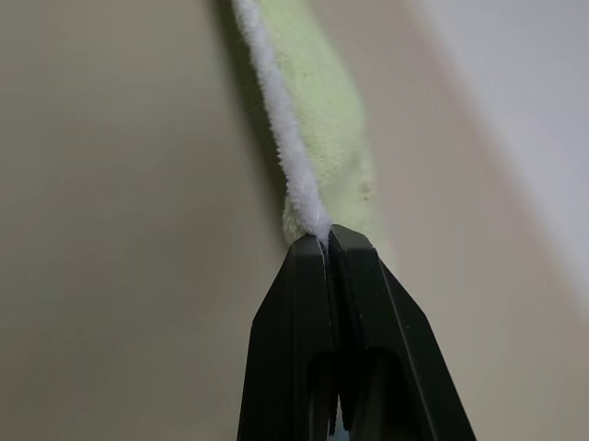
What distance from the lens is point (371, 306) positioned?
63mm

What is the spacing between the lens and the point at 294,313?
0.063m

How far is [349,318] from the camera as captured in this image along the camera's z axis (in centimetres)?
6.4

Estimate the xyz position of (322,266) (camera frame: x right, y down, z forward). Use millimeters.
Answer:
(6, 9, 72)

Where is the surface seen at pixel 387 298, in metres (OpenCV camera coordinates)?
(0.018, 0.014, 0.065)

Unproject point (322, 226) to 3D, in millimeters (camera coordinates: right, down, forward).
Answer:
(8, 2, 87)

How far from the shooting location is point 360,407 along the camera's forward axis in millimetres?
63

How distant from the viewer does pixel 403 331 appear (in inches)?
2.41

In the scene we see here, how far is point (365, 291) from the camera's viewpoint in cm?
6.5

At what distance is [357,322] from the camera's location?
61 mm

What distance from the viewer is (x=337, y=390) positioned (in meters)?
0.063

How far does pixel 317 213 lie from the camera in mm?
89
